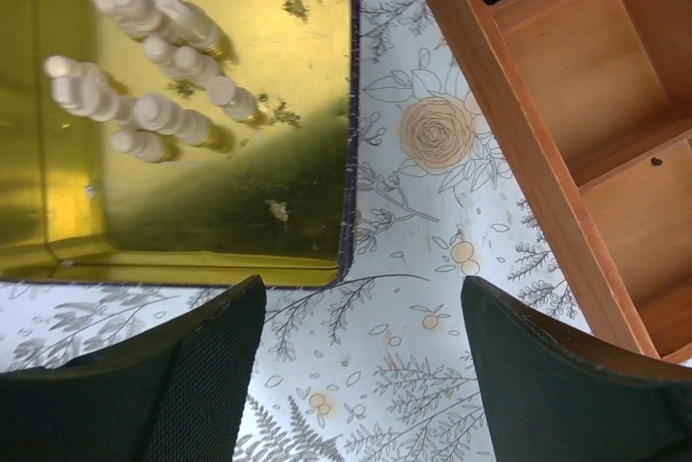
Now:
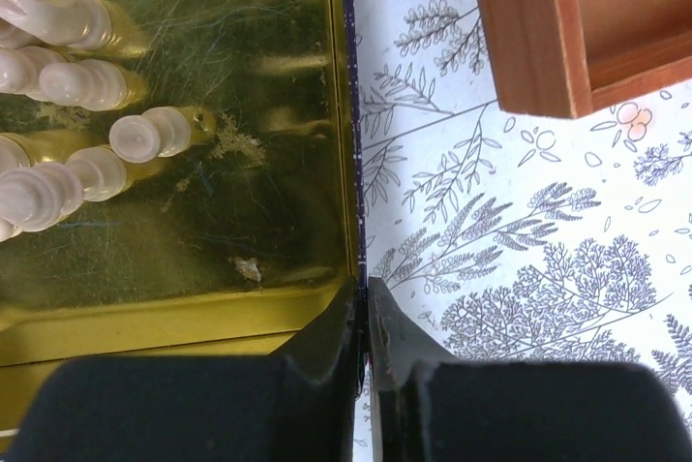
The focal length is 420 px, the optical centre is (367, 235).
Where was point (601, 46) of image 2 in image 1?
[661, 287]
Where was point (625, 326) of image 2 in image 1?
out of view
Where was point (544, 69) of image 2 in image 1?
[624, 340]
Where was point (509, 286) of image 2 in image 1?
out of view
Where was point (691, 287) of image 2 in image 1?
out of view
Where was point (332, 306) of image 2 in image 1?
on the gripper
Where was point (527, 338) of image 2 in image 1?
out of view
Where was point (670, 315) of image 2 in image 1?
out of view
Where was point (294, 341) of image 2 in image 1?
on the gripper
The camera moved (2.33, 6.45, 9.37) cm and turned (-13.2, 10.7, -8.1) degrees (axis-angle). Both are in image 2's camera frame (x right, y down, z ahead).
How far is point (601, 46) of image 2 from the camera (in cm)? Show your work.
In image 1: (661, 287)
Lens distortion: small
Corrected for the turn = (661, 287) rotated by (13.2, -10.7, 8.1) degrees = (552, 221)
Parallax in y = 221 - 46 = 175 px
Pixels from centre = 221 - 235 = -14 px
Depth = (focal length · move down - pixels from centre · move ahead) / parallax = (420 · 6.45 - (-14) · 9.37) / 175 = (2709 - (-131.18)) / 175 = 2840.18 / 175 = 16.2 cm
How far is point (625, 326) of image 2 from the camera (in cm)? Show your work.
In image 1: out of view, so can't triangulate
Estimated depth ≈ 20.8 cm
